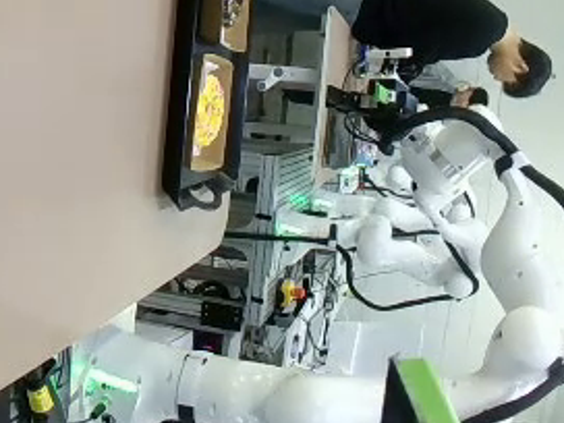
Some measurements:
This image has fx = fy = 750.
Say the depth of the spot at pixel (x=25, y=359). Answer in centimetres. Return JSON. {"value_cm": 62.1}
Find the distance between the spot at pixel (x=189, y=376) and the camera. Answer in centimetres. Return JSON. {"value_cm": 110.4}
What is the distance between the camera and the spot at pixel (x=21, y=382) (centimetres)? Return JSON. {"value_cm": 90.6}
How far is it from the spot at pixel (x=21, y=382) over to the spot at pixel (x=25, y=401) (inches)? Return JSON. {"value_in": 1.2}
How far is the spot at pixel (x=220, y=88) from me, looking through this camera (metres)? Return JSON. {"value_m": 0.975}
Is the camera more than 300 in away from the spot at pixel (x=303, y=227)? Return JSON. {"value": false}
